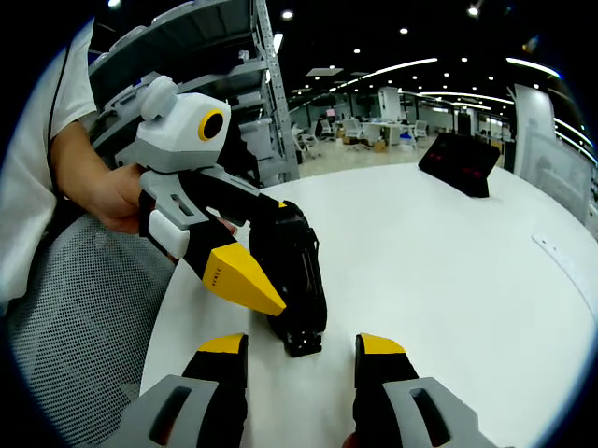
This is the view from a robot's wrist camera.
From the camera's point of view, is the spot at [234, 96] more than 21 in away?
yes
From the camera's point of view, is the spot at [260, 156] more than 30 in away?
yes
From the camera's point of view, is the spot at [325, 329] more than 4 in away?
yes
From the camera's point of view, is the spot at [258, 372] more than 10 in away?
no
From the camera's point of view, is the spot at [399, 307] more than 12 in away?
no
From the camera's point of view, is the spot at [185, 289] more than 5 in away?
yes
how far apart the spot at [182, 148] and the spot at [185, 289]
~7.0 in
